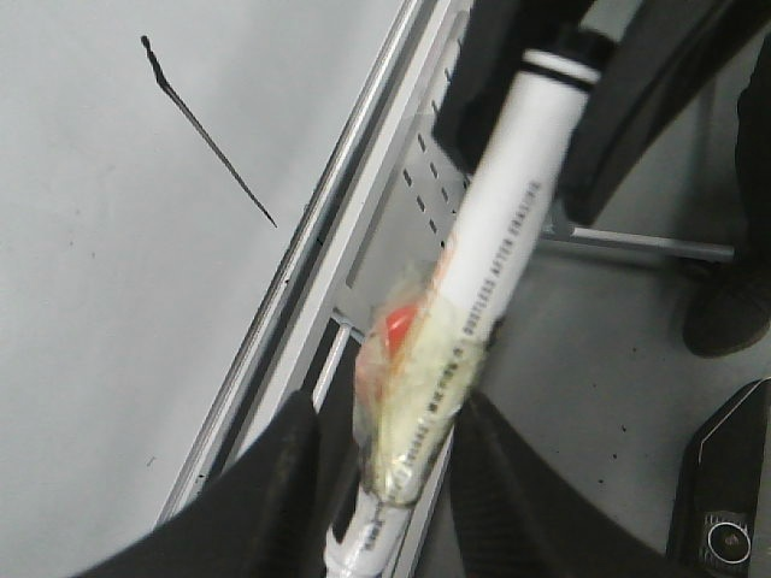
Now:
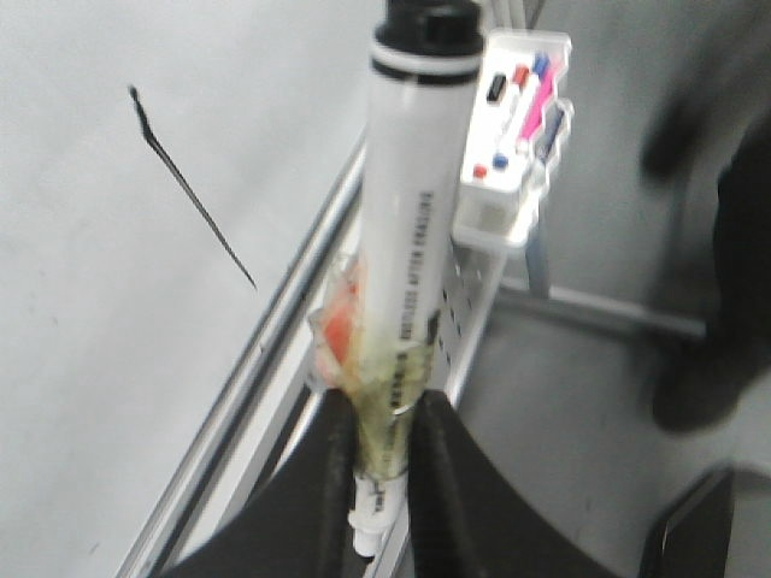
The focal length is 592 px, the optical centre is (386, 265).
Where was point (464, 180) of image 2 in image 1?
hidden
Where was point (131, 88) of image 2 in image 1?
[143, 37]
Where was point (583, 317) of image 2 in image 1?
[609, 251]
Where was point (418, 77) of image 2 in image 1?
moved
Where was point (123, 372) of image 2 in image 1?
[162, 303]
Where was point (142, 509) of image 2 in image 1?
[192, 428]
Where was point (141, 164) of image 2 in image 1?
[158, 109]
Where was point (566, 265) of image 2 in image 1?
hidden
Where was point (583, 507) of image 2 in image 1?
[617, 434]
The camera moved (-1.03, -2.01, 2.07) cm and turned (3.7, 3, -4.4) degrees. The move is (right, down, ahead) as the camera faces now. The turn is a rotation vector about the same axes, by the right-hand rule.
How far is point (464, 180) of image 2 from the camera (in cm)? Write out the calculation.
Same point in image 1: hidden, so can't triangulate
Estimated depth ≈ 56.5 cm
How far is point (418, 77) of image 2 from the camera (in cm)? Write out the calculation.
Same point in image 1: it moved, so can't triangulate
Estimated depth ≈ 7.8 cm
